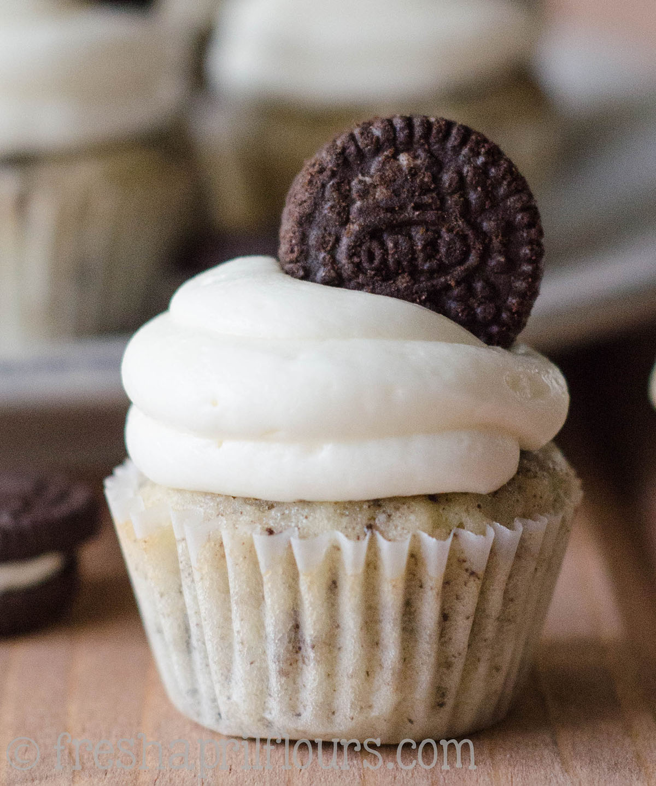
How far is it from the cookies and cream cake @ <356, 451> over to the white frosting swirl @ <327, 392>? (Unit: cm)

Just about 0.6cm.

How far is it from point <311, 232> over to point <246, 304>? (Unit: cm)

Just about 1.1cm.

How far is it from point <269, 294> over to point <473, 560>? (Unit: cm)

Just about 3.3cm.

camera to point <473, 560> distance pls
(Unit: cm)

Looks like 15.2cm.

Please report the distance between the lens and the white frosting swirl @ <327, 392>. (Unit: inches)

Close to 5.8in.

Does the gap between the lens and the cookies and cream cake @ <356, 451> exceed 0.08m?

yes

